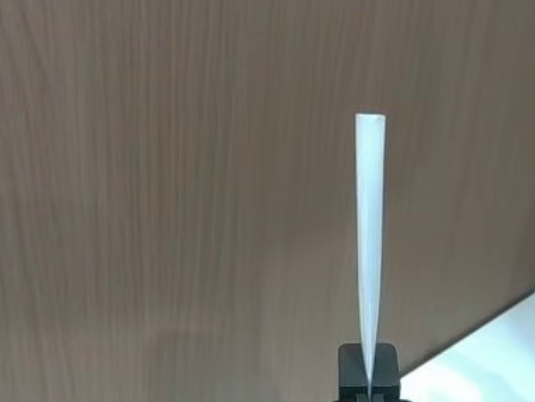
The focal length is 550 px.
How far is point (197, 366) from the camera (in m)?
0.356
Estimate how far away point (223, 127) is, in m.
0.311
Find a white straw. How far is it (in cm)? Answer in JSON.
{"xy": [369, 124], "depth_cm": 15.6}
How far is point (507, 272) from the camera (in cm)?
73.9
